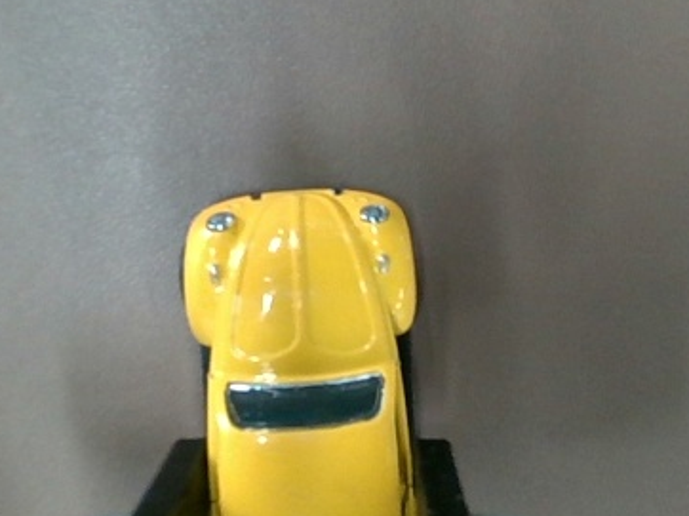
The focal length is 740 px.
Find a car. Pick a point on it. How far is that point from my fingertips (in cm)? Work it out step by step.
Where the fingertips would meet: pixel (311, 477), depth: about 16.4 cm
Car: pixel (299, 277), depth: about 14.7 cm
Forward = object depth - fingertip depth = 14.7 - 16.4 = -1.7 cm
Right of the fingertips: about -0.1 cm
Down from the fingertips: about -4.7 cm
Total distance = sqrt(forward^2 + right^2 + down^2) = sqrt((-1.7)^2 + (-0.1)^2 + (-4.7)^2) = 5.0 cm
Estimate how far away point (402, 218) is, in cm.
15.7
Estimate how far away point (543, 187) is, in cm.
16.5
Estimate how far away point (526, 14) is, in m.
0.16
